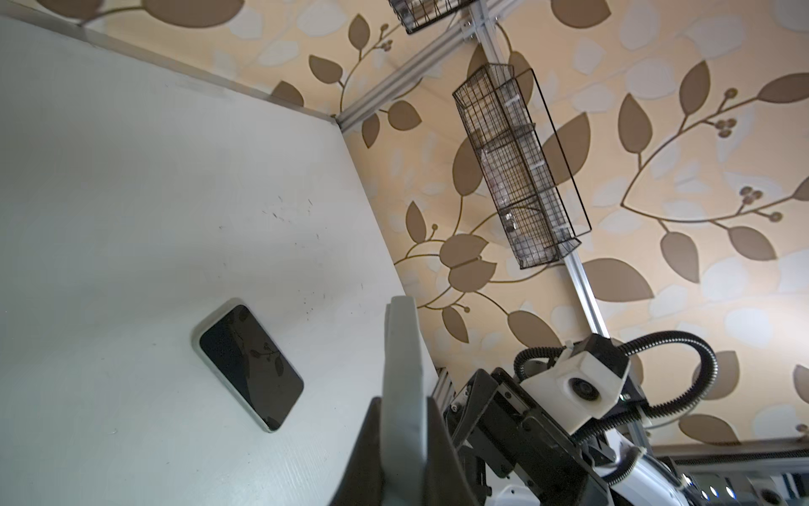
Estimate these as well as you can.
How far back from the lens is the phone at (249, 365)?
about 349 mm
